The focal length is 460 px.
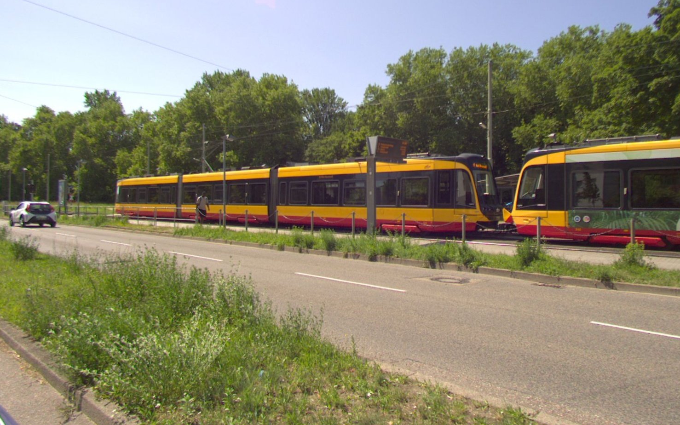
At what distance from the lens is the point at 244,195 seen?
32.4 meters

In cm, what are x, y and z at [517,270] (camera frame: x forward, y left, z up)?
(993, -388, -123)

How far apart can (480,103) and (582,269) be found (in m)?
55.2

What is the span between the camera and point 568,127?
57.0 m

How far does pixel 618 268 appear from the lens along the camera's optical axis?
30.4 ft

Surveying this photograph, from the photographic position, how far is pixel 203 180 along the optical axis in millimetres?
31686

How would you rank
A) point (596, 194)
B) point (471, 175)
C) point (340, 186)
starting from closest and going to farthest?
1. point (596, 194)
2. point (471, 175)
3. point (340, 186)

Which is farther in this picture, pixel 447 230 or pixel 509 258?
pixel 447 230

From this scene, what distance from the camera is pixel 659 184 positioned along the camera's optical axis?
13349mm

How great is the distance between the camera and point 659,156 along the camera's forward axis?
13.3 meters

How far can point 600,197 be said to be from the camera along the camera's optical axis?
14.6 meters

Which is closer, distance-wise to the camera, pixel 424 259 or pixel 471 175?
pixel 424 259

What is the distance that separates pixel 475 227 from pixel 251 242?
8.64m

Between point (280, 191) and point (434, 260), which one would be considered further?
point (280, 191)

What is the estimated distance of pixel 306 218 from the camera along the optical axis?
79.7 ft

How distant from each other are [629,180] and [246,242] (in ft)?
42.6

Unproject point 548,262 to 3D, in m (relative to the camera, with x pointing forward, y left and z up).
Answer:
(9.91, -4.56, -1.07)

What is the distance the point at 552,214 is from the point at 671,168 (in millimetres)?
3692

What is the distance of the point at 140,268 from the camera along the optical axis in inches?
426

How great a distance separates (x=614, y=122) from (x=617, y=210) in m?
27.7

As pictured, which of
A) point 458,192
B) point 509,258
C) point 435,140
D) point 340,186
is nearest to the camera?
point 509,258

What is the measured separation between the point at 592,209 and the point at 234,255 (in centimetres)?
1147

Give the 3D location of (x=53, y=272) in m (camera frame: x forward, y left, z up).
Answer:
(8.84, 5.30, -1.08)
